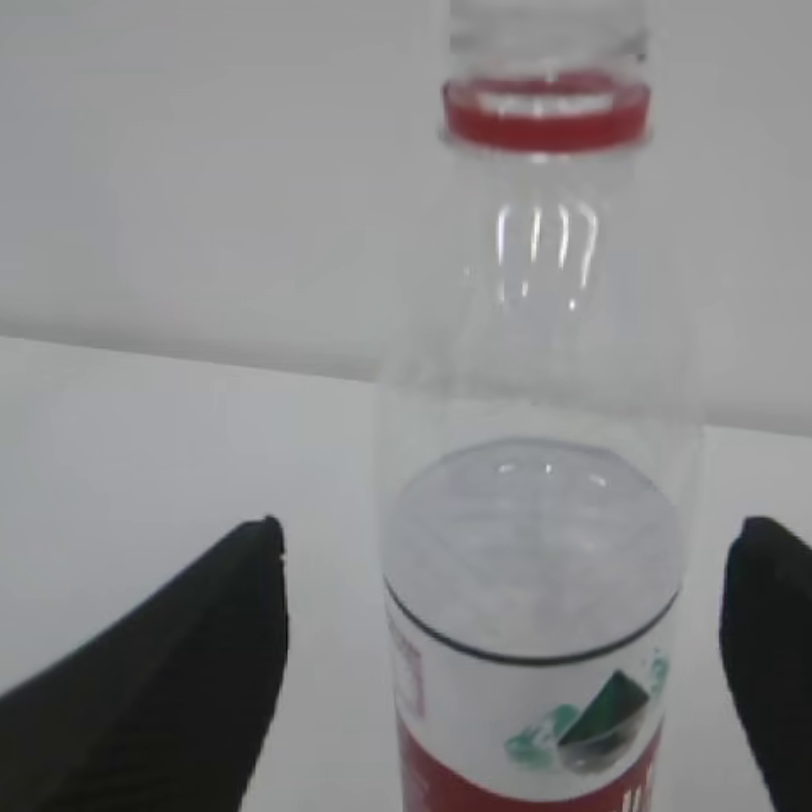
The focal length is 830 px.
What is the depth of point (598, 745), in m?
0.16
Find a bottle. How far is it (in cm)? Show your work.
Pixel: (540, 422)
Edges: (378, 406), (697, 406)
Size in pixels = 697 - 378 = 319 px
Actual size ≈ 17.2 cm
Distance from the camera = focal length * actual size / size in pixels = 830 * 17.2 / 319 = 44.8 cm
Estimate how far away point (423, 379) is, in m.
0.47
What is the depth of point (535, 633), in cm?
14.5
